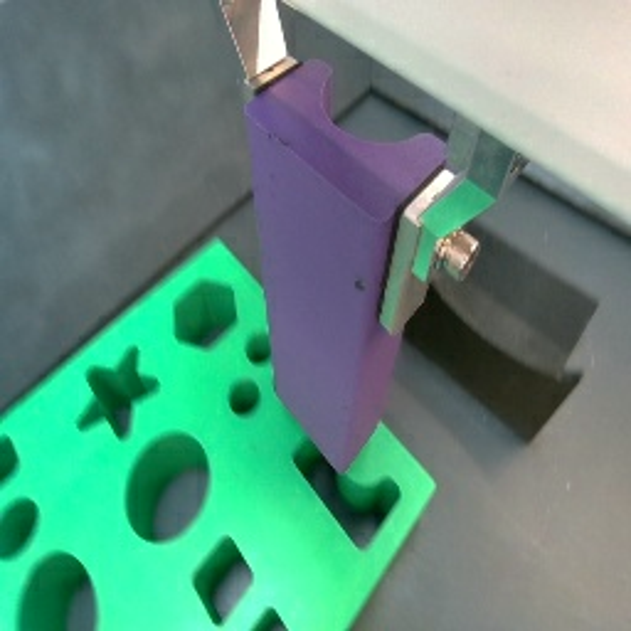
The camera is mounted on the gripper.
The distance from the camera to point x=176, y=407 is 26.4 cm.
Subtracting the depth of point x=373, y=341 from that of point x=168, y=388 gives 12.1 cm.
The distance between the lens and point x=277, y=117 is 12.7 cm.
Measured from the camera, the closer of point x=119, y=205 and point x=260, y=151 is point x=260, y=151.
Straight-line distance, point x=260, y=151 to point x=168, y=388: 18.0 cm.
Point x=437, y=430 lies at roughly 30.6 cm from the camera.
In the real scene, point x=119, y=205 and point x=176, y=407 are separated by 18.0 cm, point to point.
